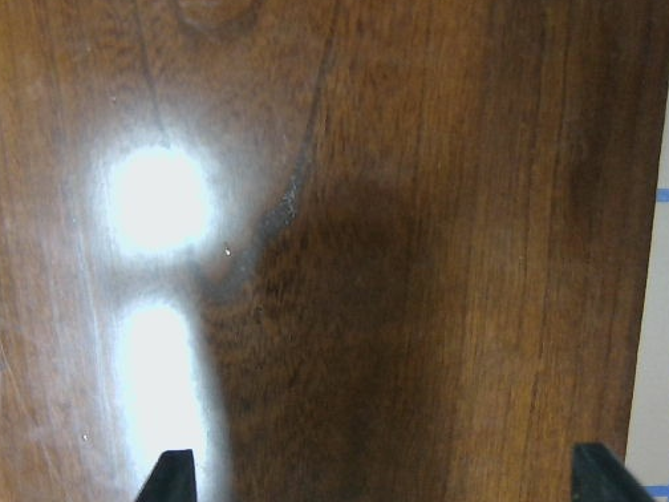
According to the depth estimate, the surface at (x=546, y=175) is 21.7 centimetres from the camera.
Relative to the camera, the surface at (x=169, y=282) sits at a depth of 22.3 centimetres.
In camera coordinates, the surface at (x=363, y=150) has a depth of 21.3 centimetres.
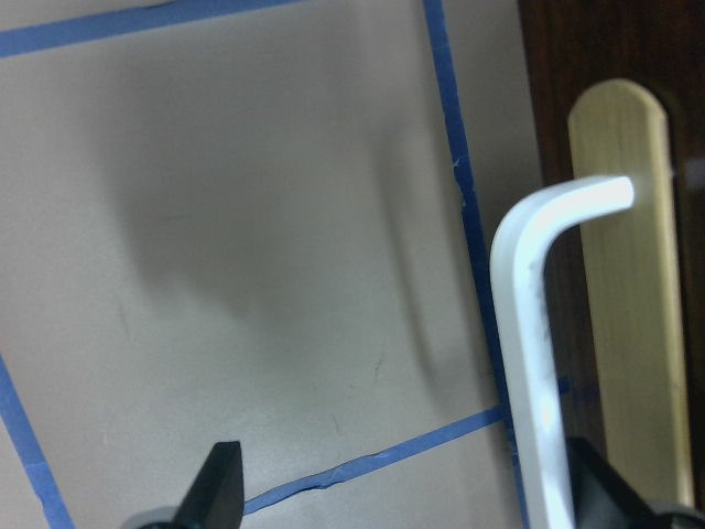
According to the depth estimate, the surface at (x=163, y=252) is 23.9 centimetres from the camera.
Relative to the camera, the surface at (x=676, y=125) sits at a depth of 14.4 centimetres.
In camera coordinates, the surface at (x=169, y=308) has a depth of 24.4 centimetres.
